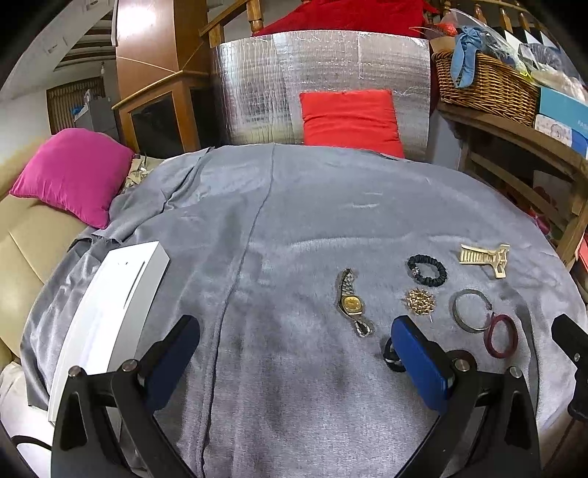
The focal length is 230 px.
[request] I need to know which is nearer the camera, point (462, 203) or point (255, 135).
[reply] Point (462, 203)
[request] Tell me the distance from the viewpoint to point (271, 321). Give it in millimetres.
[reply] About 246 mm
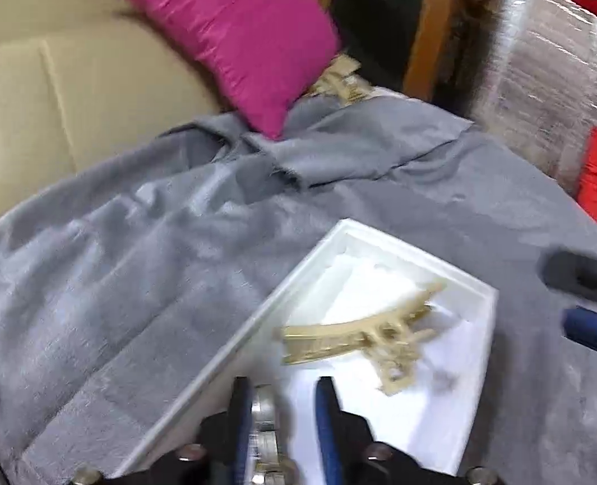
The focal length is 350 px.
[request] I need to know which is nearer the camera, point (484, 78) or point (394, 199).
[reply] Point (394, 199)
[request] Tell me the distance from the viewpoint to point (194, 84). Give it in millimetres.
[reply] About 437 mm
